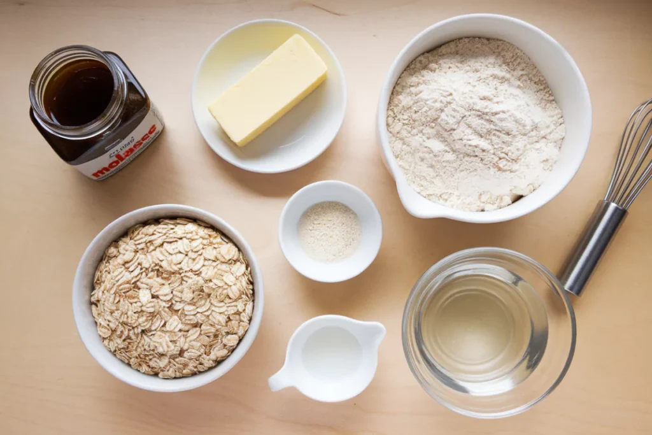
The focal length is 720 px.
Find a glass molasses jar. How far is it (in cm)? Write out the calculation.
Pixel: (92, 110)
Edges: (44, 59), (135, 157)
Size in the image = √((135 - 44)² + (157 - 59)²) = 134 px
Physical size ≈ 10.7 cm
Depth = focal length × physical size / size in the image = 720 × 10.7 / 134 = 57.5 cm
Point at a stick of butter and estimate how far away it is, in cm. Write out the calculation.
Pixel: (269, 90)
Edges: (222, 128), (315, 53)
Size in the image = √((315 - 222)² + (128 - 53)²) = 119 px
Physical size ≈ 10.4 cm
Depth = focal length × physical size / size in the image = 720 × 10.4 / 119 = 62.9 cm
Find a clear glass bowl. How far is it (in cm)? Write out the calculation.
Pixel: (519, 341)
Edges: (403, 317), (574, 348)
Size in the image = √((574 - 403)² + (348 - 317)²) = 174 px
Physical size ≈ 14.8 cm
Depth = focal length × physical size / size in the image = 720 × 14.8 / 174 = 61.2 cm
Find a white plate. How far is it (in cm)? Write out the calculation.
Pixel: (288, 129)
Edges: (214, 42), (320, 154)
Size in the image = √((320 - 214)² + (154 - 42)²) = 154 px
Physical size ≈ 13.9 cm
Depth = focal length × physical size / size in the image = 720 × 13.9 / 154 = 65.0 cm
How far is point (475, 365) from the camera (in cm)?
61.9
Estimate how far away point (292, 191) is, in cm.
65.6
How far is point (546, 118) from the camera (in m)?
0.598
